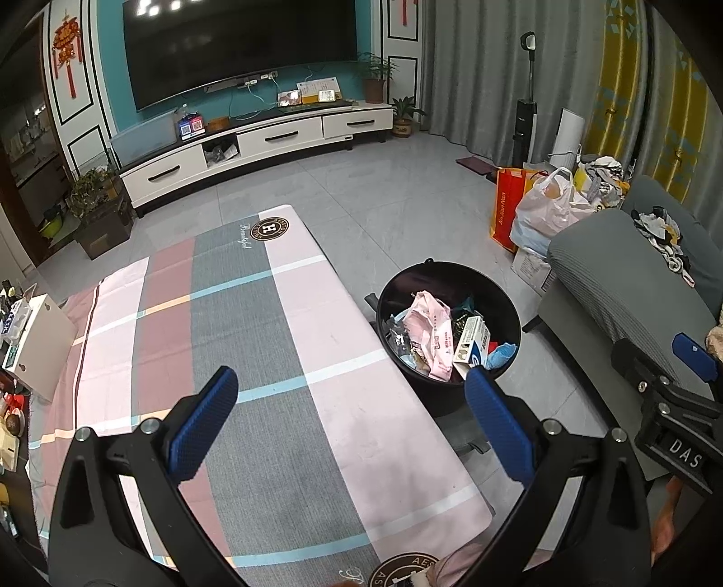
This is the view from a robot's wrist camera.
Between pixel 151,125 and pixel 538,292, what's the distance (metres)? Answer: 2.3
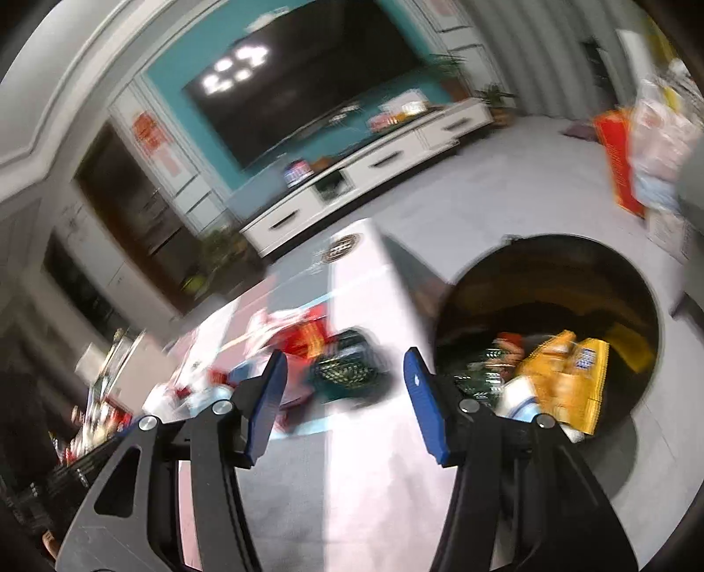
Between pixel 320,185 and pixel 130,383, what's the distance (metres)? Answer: 1.7
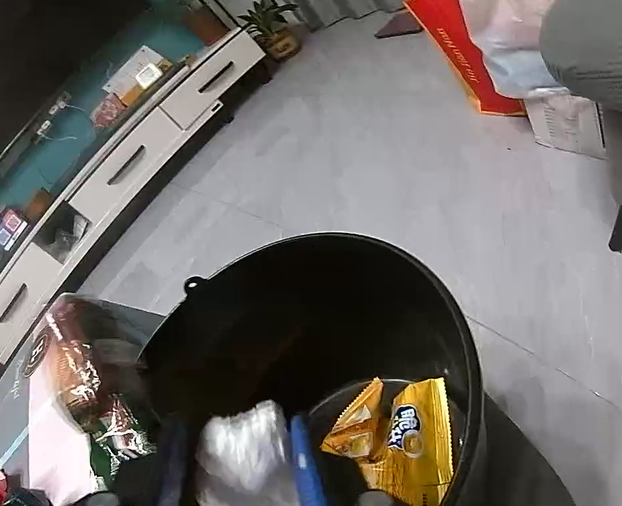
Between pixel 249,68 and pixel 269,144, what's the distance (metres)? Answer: 0.7
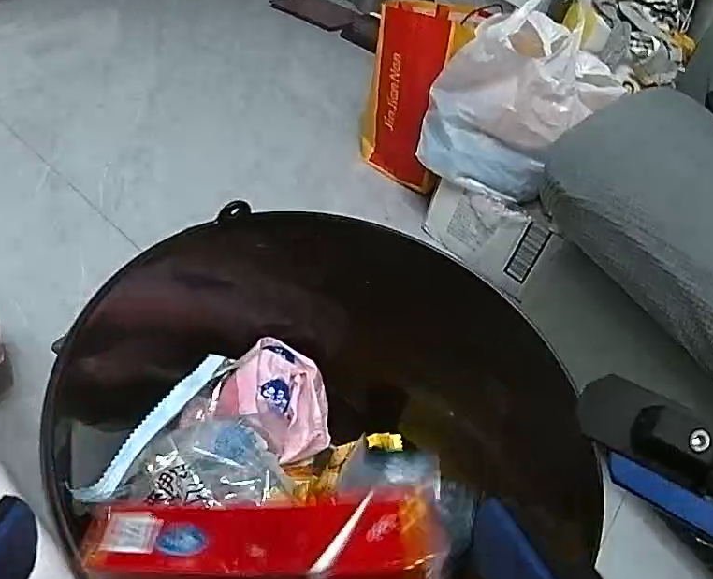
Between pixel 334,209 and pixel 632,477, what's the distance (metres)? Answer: 0.9
